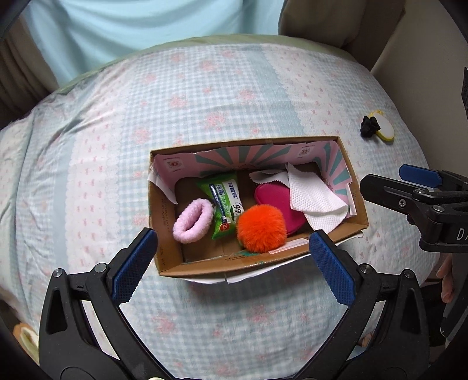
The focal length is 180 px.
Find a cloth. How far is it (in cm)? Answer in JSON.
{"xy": [82, 198], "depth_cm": 30.3}
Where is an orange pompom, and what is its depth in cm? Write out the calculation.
Location: (262, 224)
Opposite edges: (237, 230), (285, 226)
Apparent size = sqrt((285 - 237)^2 + (230 - 226)^2) = 48 px
Real size: about 6.9 cm
Distance = focal length * real size / apparent size = 180 * 6.9 / 48 = 25.9 cm
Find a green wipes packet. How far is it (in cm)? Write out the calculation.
Location: (221, 189)
Opposite edges: (215, 174), (231, 233)
Apparent size = sqrt((231 - 215)^2 + (233 - 174)^2) = 61 px
Real size: about 10.2 cm
Distance = focal length * real size / apparent size = 180 * 10.2 / 61 = 30.1 cm
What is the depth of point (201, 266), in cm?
21.8
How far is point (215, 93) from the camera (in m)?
0.412
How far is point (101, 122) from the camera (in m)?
0.370
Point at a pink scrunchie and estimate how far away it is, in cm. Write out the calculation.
Location: (192, 223)
Opposite edges: (181, 213), (207, 230)
Apparent size = sqrt((207 - 181)^2 + (230 - 213)^2) = 31 px
Real size: about 4.7 cm
Distance = focal length * real size / apparent size = 180 * 4.7 / 31 = 27.3 cm
